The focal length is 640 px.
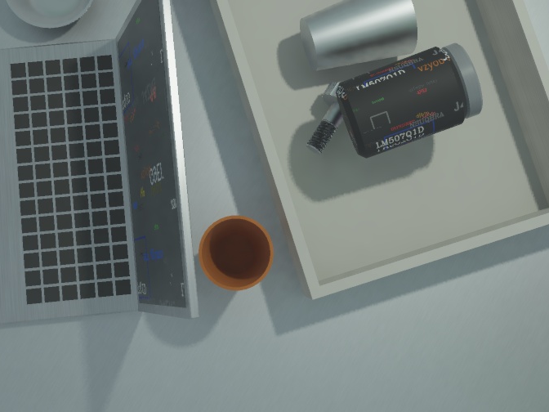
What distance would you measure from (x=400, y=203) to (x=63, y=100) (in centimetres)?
38.8

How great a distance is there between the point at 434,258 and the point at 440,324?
0.11 meters

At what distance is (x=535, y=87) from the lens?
68.1cm

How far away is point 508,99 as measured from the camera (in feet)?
2.42

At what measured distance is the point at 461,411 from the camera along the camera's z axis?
707 millimetres

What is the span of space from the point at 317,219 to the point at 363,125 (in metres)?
0.14

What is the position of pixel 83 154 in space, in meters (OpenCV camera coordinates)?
(-0.207, -0.056, 0.689)

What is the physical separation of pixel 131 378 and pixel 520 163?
490mm

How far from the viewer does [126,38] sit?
2.153 feet

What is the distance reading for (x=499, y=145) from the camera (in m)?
0.73

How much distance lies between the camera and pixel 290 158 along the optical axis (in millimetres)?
715

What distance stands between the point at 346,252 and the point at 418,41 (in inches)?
9.94

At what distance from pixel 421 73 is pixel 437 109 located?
37mm

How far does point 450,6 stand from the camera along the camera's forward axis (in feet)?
2.44

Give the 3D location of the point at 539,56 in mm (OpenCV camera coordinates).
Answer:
(269, -151, 668)

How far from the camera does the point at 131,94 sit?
2.126 feet

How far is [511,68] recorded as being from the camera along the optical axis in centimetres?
71.5

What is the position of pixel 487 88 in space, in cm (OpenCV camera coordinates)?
(23.9, -13.2, 73.7)
